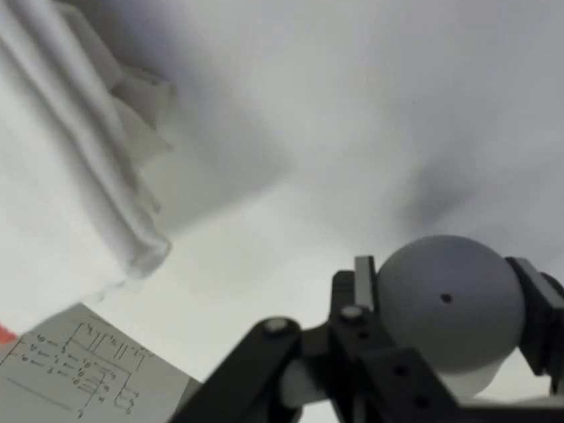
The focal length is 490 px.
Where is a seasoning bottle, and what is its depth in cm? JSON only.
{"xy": [451, 309], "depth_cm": 15.4}
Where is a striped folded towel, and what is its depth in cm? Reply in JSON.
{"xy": [21, 179], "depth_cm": 13.5}
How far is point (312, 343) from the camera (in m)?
0.121
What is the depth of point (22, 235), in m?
0.143
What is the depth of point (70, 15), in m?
0.137
